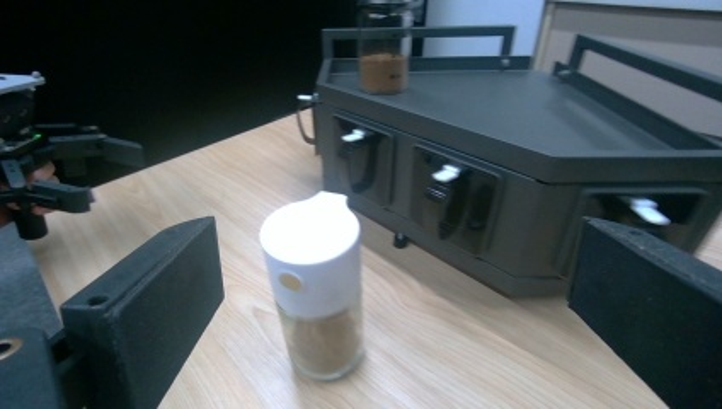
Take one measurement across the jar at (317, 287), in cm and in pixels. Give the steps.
Real size ≈ 5.6 cm
Opposite edges: (274, 299), (360, 277)
Size in pixels = √((360 − 274)² + (299 − 277)²) = 89 px
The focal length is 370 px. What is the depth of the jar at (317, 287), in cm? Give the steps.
Depth = focal length × real size / size in pixels = 370 × 5.6 / 89 = 23.3 cm
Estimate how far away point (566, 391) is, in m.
0.269
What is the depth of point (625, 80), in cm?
136.7
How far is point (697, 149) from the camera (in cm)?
30.0
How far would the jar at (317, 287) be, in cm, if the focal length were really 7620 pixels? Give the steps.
Depth = focal length × real size / size in pixels = 7620 × 5.6 / 89 = 479.5 cm
